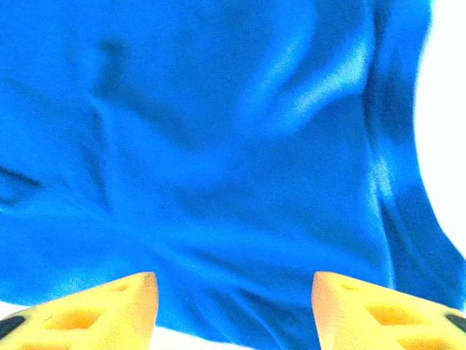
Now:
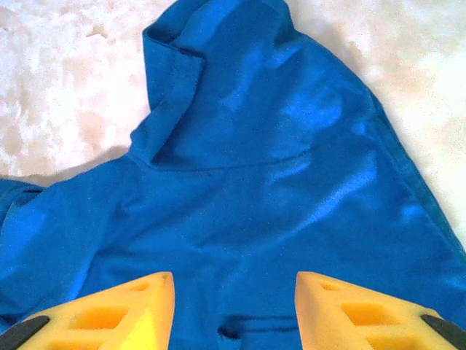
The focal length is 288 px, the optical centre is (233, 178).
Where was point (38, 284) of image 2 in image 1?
out of view
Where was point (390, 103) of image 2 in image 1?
out of view
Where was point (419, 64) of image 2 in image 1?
out of view
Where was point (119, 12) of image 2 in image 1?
out of view
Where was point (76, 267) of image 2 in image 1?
out of view
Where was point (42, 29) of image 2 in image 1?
out of view
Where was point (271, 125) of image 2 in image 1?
out of view
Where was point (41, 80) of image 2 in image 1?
out of view
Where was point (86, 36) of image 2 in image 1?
out of view
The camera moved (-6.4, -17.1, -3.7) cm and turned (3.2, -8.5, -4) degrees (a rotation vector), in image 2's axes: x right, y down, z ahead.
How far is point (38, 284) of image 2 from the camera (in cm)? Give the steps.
In image 1: out of view, so can't triangulate
Estimated depth ≈ 32.8 cm
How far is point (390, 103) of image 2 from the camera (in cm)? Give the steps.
In image 1: out of view, so can't triangulate
Estimated depth ≈ 19.2 cm
